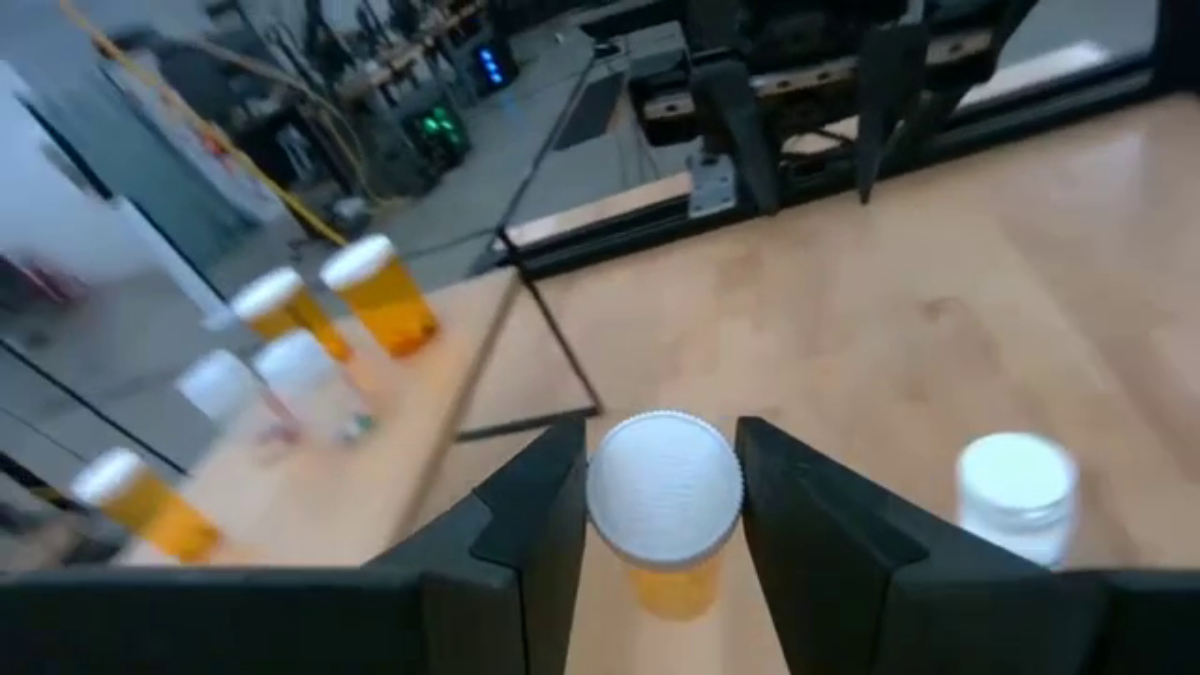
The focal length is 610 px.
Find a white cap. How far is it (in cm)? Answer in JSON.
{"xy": [664, 469], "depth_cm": 10.5}
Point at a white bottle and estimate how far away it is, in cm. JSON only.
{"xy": [1019, 475], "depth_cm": 23.8}
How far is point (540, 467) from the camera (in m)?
0.084
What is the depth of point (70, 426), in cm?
338.5
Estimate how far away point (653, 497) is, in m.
0.103
